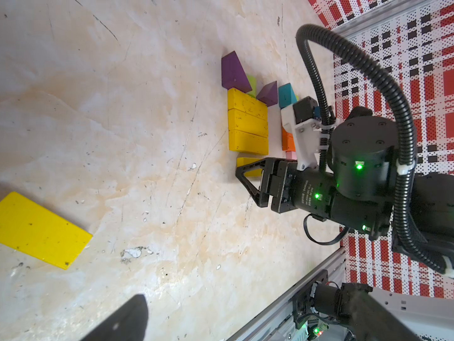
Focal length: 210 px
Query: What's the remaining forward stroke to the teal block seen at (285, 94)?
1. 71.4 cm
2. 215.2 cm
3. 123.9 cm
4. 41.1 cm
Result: 4
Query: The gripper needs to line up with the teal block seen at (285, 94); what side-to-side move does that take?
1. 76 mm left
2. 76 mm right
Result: 2
